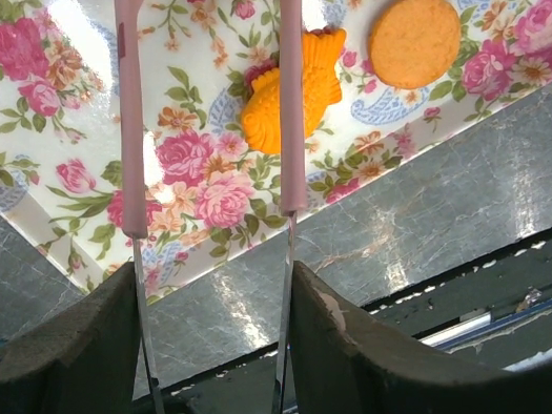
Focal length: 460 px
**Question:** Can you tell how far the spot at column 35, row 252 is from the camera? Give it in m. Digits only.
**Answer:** 0.233

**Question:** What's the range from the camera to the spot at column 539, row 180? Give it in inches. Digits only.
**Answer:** 11.4

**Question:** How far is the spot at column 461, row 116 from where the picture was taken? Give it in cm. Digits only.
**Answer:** 24.0

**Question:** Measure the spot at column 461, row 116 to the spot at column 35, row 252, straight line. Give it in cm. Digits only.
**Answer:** 23.3

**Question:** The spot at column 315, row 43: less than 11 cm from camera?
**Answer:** no

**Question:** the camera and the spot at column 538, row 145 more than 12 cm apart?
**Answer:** yes

